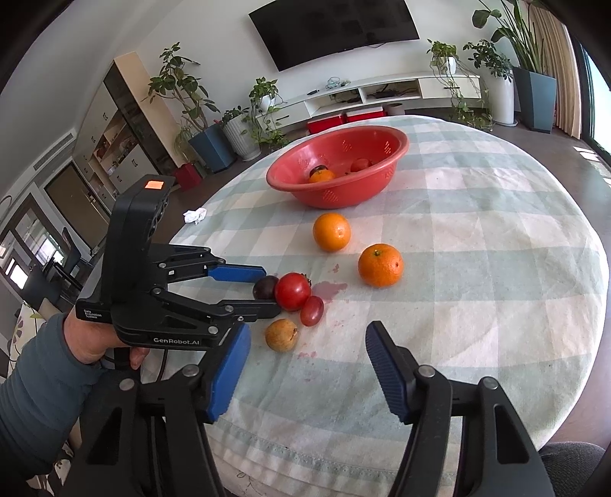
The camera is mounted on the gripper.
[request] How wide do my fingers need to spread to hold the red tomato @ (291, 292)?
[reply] 0.029 m
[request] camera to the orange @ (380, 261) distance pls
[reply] 0.175 m
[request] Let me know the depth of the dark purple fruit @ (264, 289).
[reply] 0.214 m
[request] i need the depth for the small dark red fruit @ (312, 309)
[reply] 0.188 m
